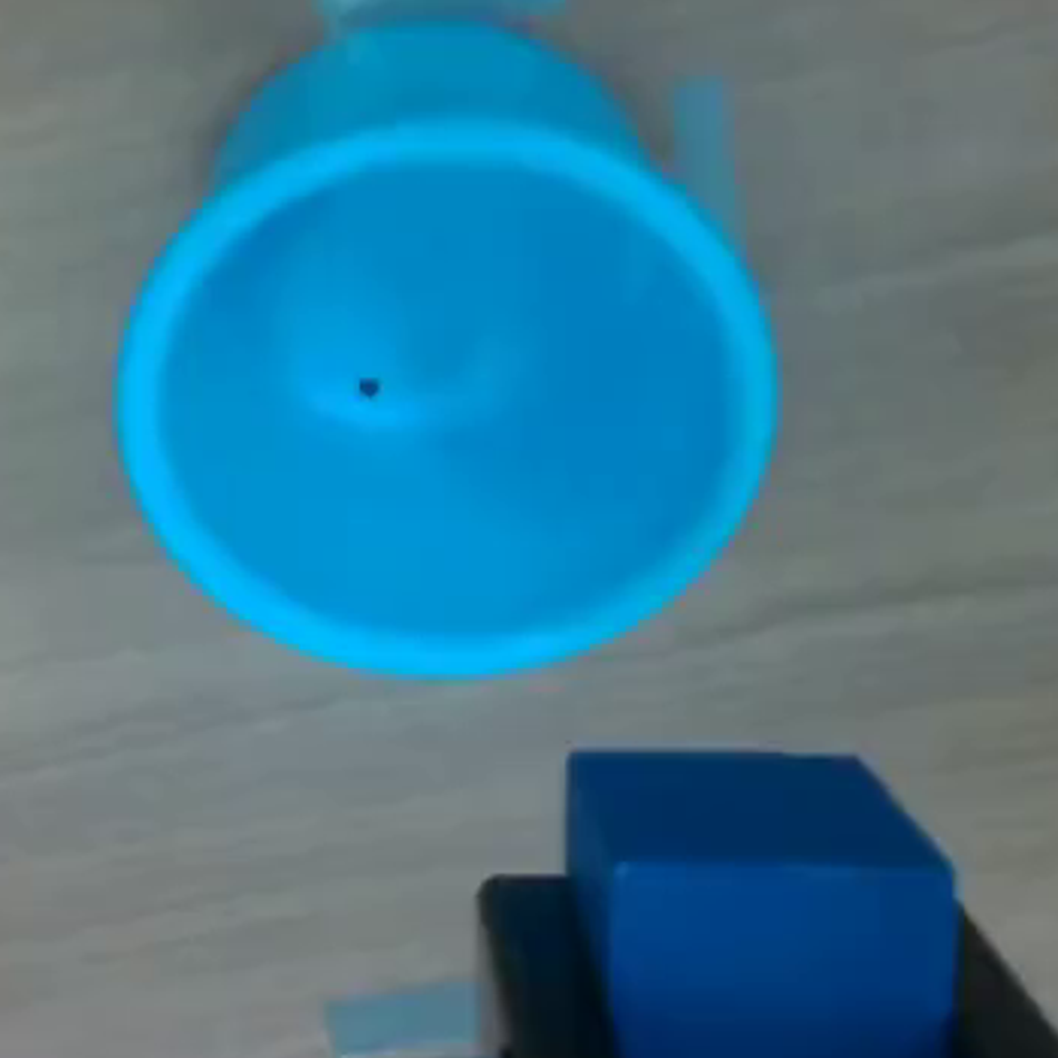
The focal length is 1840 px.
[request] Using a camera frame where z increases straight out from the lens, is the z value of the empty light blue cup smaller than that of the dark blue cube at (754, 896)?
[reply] no
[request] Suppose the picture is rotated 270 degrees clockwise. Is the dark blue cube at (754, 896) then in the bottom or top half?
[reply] top
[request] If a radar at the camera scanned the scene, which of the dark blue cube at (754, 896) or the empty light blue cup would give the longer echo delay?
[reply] the empty light blue cup
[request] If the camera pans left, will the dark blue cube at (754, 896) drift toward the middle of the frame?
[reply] no
